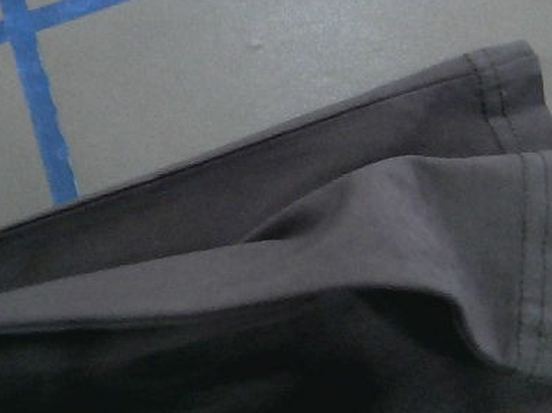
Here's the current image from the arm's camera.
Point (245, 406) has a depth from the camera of 20.1cm.
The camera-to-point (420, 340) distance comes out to 20.0cm.
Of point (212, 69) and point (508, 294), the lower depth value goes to point (508, 294).
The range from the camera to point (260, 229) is 21.6cm.
